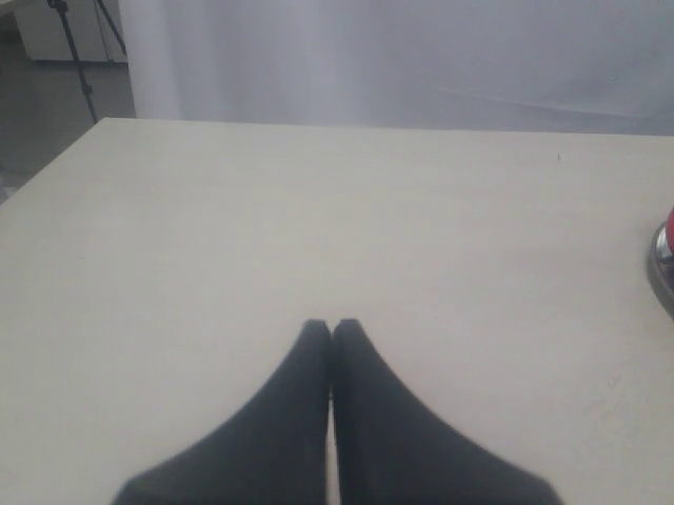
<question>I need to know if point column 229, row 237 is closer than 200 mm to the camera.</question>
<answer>no</answer>
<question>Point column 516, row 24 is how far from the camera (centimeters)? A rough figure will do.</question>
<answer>87 cm</answer>
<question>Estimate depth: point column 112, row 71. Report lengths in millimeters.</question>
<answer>3195 mm</answer>
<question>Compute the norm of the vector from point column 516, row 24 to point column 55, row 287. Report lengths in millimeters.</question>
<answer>796 mm</answer>
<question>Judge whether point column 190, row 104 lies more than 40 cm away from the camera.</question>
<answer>yes</answer>
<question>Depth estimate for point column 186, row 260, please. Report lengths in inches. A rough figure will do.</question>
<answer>17 in</answer>
